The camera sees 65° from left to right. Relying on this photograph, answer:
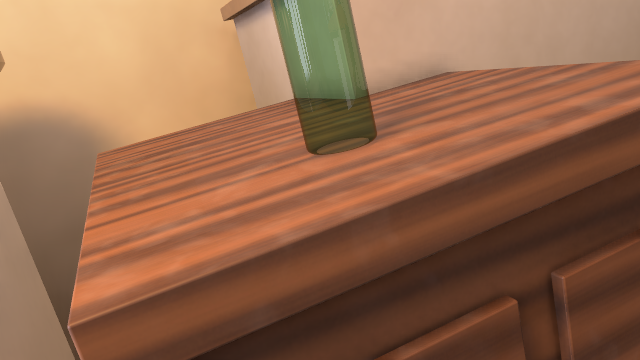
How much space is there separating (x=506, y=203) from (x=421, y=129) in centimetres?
14.3

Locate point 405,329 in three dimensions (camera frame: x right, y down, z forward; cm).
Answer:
(5.4, 9.4, 31.7)

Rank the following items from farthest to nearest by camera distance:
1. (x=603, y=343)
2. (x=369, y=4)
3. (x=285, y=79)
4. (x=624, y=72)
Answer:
1. (x=285, y=79)
2. (x=369, y=4)
3. (x=624, y=72)
4. (x=603, y=343)

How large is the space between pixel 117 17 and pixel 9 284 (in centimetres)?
68.8

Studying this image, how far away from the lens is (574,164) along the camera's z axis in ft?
1.06

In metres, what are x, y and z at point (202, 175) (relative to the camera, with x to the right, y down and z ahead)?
(-0.109, -0.004, 0.464)

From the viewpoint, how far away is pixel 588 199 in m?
0.36

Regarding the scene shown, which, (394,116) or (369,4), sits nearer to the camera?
(394,116)

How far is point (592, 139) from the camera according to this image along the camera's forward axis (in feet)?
1.07

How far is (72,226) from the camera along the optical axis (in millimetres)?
1229

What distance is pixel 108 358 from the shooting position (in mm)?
229

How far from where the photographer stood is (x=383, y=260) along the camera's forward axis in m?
0.28

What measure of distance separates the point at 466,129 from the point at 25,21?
111.0 centimetres

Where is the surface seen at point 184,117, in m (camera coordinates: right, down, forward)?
(-0.348, -0.160, 1.290)

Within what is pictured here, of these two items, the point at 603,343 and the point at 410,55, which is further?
the point at 410,55

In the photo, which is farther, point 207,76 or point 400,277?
point 207,76

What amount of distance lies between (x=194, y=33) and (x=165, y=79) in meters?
0.14

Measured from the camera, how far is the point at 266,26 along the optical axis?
99.7cm

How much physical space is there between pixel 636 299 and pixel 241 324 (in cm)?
30.9

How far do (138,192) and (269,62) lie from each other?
25.54 inches

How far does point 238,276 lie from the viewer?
0.25m

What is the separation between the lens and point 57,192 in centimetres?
120.4

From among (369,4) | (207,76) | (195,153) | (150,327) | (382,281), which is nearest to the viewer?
(150,327)
